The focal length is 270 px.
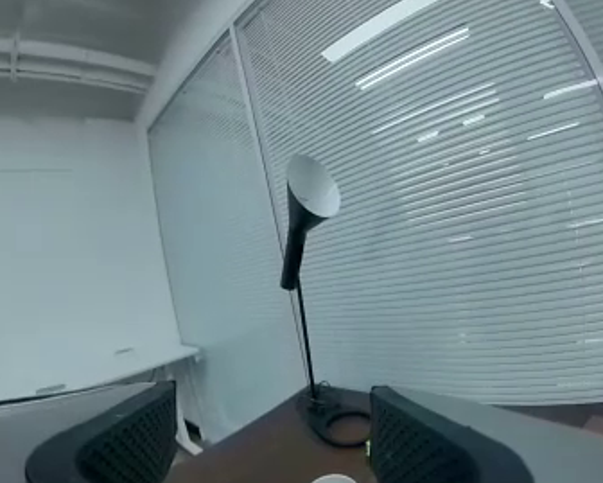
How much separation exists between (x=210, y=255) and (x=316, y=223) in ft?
2.998

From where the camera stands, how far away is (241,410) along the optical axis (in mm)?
1296

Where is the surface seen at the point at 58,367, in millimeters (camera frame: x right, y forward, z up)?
(-1395, 1108, -726)

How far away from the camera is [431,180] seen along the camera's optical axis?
2.274 ft

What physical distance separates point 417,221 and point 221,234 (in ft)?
2.861

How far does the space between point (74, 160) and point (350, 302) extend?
1.925 m

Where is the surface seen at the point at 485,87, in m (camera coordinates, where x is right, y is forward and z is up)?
(0.466, 0.575, 0.385)

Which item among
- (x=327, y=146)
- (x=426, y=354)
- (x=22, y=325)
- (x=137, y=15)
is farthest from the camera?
(x=137, y=15)

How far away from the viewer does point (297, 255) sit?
64.0 cm

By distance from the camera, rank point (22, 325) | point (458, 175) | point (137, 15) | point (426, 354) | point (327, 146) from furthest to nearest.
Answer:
point (137, 15) → point (22, 325) → point (327, 146) → point (426, 354) → point (458, 175)

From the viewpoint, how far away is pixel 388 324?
31.43 inches

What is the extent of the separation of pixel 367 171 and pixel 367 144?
0.081m

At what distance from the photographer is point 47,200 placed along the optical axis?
4.162 ft

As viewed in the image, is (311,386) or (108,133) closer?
(311,386)

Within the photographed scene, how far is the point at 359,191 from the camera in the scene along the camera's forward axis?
824mm

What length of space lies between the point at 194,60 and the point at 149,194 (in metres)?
0.963

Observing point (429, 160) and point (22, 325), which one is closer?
point (429, 160)

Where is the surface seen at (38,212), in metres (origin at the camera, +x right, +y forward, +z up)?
(-1.600, 1.216, 0.201)

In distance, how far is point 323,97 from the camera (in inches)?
33.96

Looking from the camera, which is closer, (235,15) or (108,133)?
(235,15)

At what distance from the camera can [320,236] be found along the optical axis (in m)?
0.931

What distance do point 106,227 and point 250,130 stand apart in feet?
3.905

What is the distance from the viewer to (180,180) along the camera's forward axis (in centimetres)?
144.8
